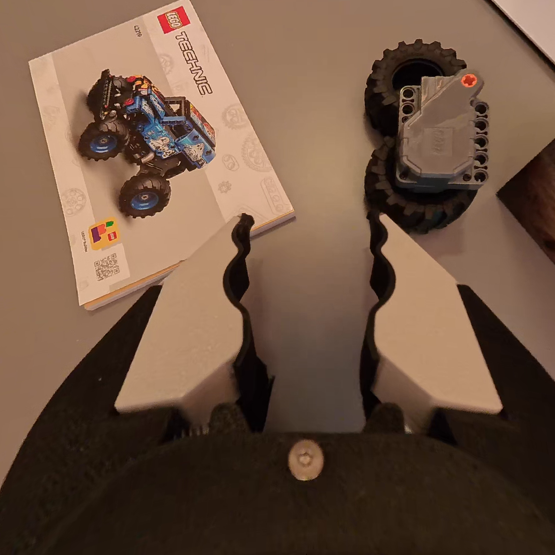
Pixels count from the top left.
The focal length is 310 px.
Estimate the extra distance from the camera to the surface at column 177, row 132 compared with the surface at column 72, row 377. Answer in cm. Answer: 12.5 cm
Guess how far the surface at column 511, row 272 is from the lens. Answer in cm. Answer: 14.8 cm
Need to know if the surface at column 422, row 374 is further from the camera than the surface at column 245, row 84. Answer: no
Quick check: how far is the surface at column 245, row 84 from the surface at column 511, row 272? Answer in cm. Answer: 19.8 cm
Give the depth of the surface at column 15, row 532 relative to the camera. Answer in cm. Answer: 5.3 cm
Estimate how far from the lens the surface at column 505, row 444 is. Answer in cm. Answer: 5.4 cm
